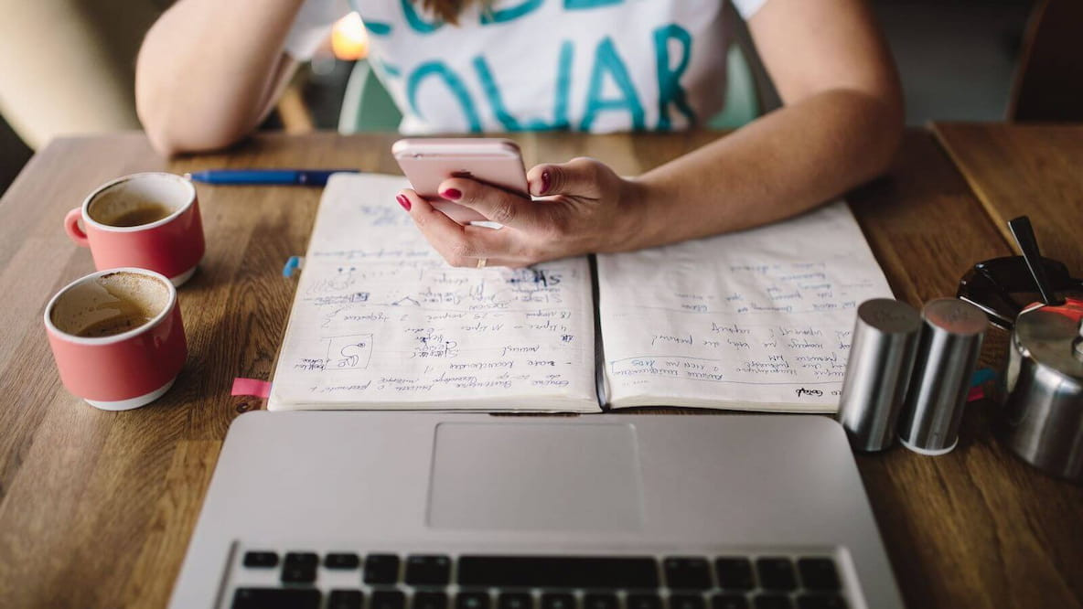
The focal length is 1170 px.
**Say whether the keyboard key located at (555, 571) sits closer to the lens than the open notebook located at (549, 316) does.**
Yep

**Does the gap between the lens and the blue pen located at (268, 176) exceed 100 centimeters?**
Nope

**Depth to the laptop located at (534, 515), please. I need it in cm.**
57.1 centimeters

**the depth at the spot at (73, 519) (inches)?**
22.9 inches

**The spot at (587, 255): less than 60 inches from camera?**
Yep

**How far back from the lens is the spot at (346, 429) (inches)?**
24.3 inches

